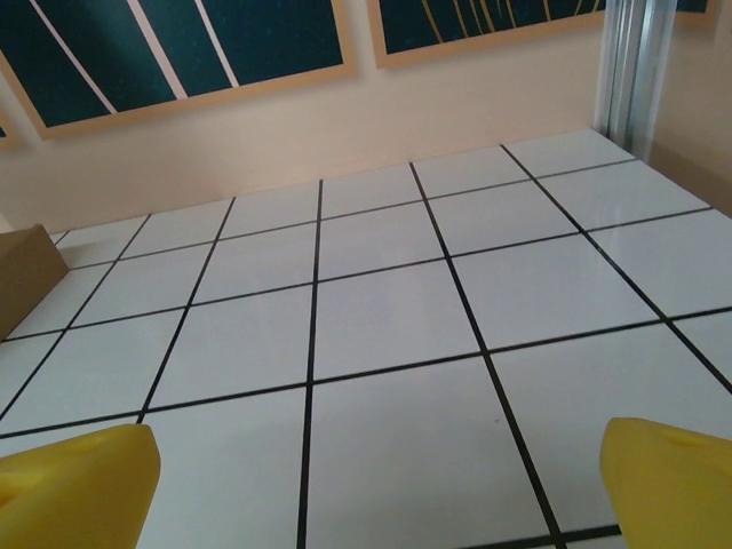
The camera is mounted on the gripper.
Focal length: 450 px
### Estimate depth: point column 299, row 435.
22.8 cm

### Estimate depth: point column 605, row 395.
21.4 cm

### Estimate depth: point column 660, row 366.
22.2 cm

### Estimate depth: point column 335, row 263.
35.4 cm

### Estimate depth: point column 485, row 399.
22.5 cm

